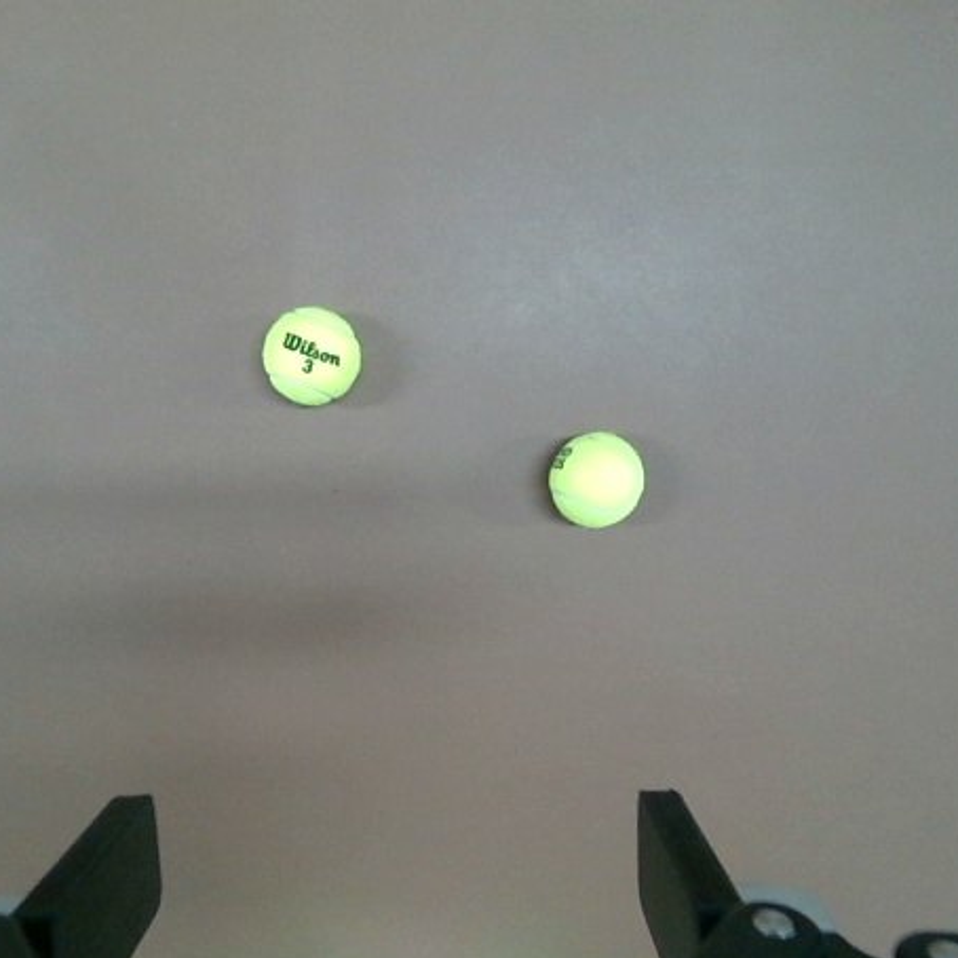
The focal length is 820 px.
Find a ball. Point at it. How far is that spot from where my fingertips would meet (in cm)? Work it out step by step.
Where the fingertips would meet: at (398, 807), depth ≈ 16.4 cm
Ball: at (313, 357), depth ≈ 55.6 cm
Forward = object depth - fingertip depth = 55.6 - 16.4 = 39.2 cm
Right of the fingertips ≈ -8.4 cm
Down from the fingertips ≈ -16.3 cm
Total distance = √(forward² + right² + down²) = √(39.2² + (-8.4)² + (-16.3)²) = 43.3 cm
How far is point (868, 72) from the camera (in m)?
0.579
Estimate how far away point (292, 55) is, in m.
0.578
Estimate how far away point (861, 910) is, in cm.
69.8
